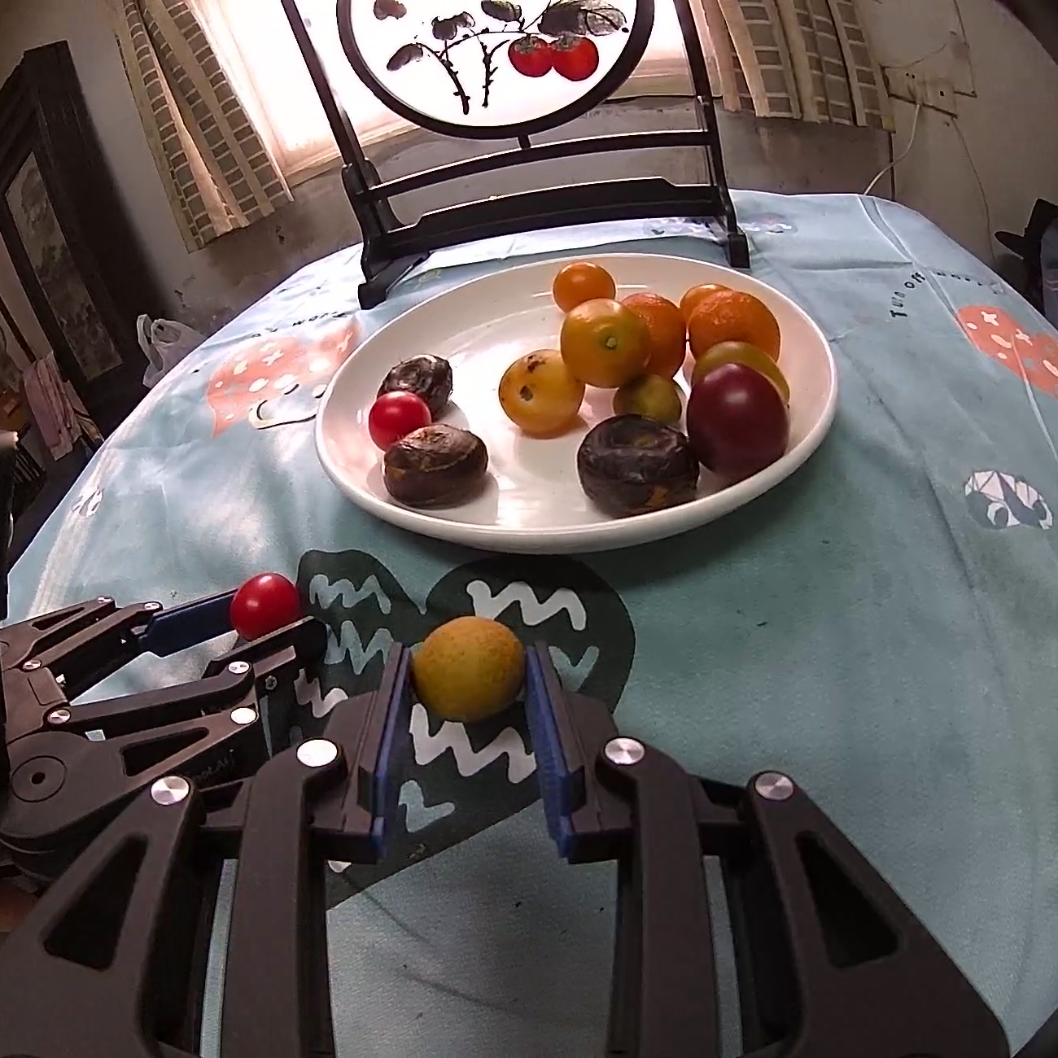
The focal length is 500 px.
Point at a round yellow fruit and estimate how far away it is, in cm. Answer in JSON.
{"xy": [469, 668], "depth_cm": 11.2}
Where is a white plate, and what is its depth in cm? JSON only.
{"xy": [561, 542], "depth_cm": 14.7}
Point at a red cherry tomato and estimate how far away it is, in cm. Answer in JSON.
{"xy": [265, 607], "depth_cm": 18.7}
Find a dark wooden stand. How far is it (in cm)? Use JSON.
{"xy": [536, 204], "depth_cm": 39.8}
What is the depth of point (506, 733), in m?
0.147
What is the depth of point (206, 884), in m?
0.056
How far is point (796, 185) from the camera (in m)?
0.681
